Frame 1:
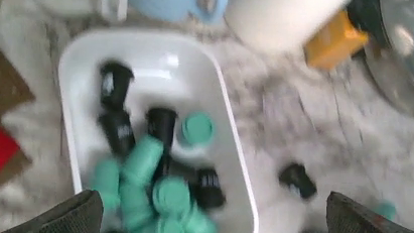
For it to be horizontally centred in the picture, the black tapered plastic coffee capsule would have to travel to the right.
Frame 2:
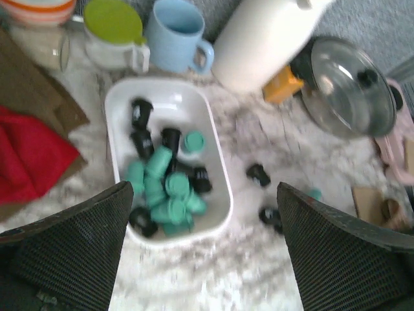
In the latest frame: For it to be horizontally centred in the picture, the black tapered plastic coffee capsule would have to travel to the right.
